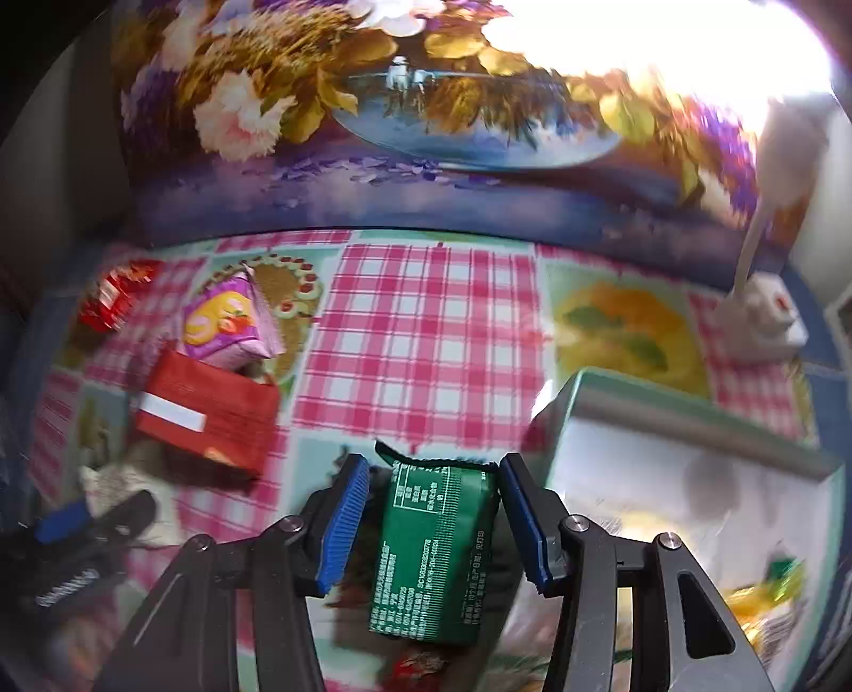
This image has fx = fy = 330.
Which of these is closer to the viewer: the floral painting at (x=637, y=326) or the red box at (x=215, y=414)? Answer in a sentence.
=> The closer one is the red box.
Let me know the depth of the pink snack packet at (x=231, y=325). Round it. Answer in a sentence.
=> It's roughly 14 centimetres from the lens.
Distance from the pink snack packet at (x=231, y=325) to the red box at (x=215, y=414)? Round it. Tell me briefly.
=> Straight line: 5 centimetres.
